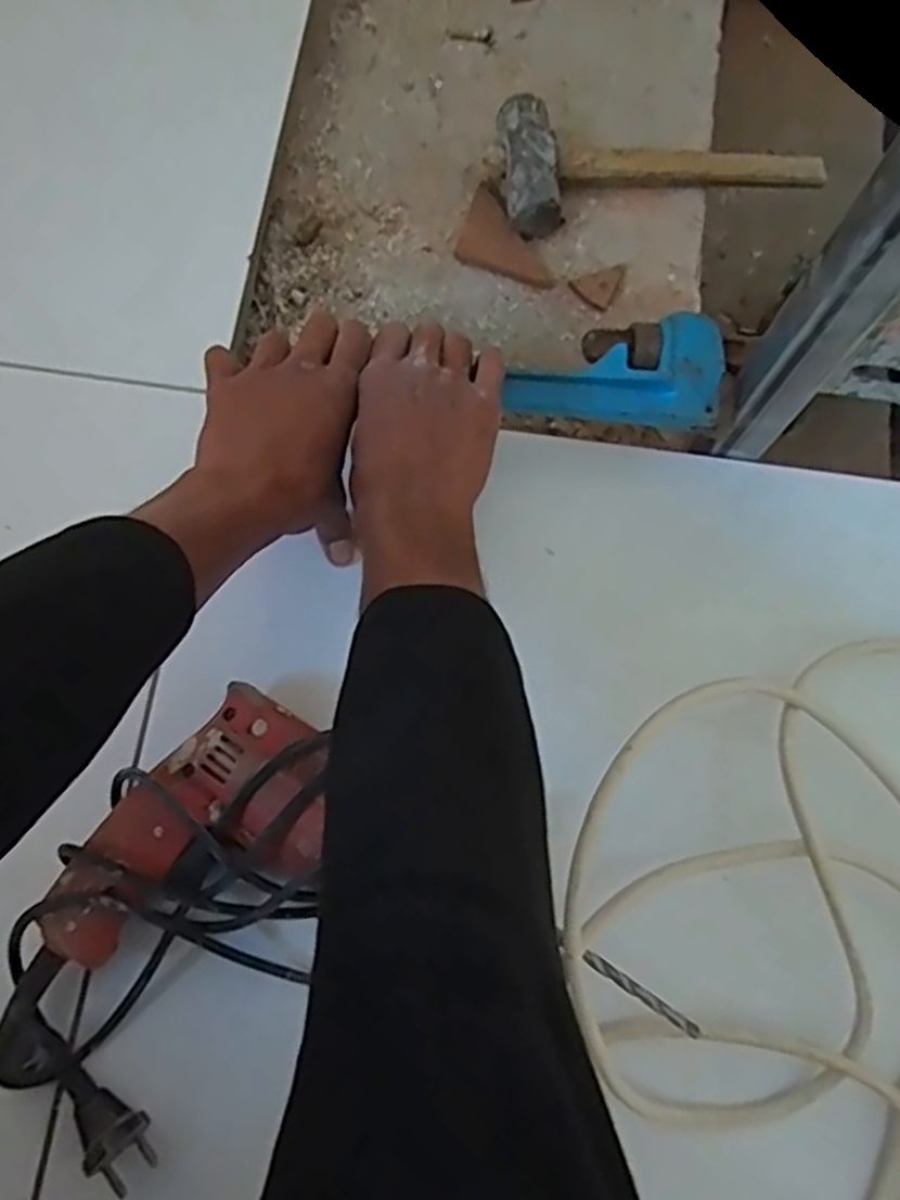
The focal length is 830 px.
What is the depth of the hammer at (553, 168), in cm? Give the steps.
Edges: (507, 218), (822, 160)
True size across the line of sight ≈ 25.8 cm
Size in the image = √((822 − 507)² + (218 − 160)²) = 320 px
Depth = focal length × true size ÷ size in the image = 830 × 25.8 ÷ 320 = 66.9 cm
